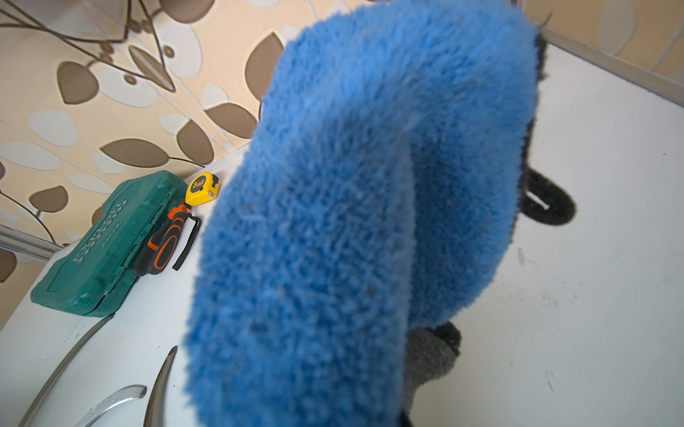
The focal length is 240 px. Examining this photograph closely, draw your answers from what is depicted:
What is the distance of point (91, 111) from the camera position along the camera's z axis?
0.434 metres

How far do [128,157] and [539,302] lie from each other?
706 mm

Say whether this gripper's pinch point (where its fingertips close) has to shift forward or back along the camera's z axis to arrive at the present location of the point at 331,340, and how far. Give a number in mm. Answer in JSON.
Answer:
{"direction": "back", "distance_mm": 52}

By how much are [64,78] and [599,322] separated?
725mm

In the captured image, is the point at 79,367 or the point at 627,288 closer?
the point at 627,288

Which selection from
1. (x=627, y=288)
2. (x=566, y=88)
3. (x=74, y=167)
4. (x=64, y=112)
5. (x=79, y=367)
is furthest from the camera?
(x=74, y=167)

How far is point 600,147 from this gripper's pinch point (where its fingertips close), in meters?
0.272

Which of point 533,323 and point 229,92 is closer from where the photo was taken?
point 533,323

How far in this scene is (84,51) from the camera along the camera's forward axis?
0.376m

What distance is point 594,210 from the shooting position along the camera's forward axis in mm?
188

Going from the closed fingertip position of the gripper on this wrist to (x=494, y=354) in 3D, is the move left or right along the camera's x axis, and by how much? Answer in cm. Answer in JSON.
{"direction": "right", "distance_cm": 10.2}

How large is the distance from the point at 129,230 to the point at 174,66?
27.4 cm

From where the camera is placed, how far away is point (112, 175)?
525mm

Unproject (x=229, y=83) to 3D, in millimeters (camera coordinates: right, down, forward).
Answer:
(-220, -219, 446)

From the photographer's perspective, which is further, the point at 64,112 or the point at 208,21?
the point at 64,112

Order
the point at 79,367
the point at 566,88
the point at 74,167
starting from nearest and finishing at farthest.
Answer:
the point at 566,88
the point at 79,367
the point at 74,167

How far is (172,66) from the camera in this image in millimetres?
412

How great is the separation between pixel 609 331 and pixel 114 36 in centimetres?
65.6

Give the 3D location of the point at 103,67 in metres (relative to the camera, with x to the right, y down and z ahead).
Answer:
(-0.403, -0.218, 0.395)

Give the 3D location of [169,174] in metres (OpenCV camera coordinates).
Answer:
(-0.345, -0.062, 0.463)

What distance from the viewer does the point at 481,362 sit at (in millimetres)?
168

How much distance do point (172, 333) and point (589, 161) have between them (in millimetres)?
483

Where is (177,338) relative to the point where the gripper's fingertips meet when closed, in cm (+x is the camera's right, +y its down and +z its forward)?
(-21.3, 10.0, 20.4)

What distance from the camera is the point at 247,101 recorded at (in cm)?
47.4

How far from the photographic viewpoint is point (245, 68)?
17.12 inches

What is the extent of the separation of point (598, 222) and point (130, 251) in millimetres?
600

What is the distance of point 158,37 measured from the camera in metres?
0.382
